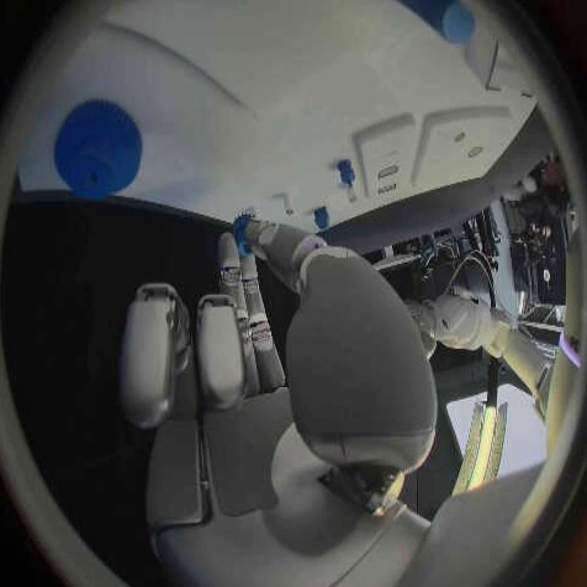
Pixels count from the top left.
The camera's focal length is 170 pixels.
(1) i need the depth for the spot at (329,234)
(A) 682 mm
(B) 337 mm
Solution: B
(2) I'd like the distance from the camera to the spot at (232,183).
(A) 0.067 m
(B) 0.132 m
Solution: B
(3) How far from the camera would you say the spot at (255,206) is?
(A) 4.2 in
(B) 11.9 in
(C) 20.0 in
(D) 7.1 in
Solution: D
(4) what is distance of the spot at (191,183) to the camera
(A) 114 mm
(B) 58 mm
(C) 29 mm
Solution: A
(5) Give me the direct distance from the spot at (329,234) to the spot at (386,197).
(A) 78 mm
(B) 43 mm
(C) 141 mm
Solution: C
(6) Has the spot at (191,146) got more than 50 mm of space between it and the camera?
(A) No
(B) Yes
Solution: B
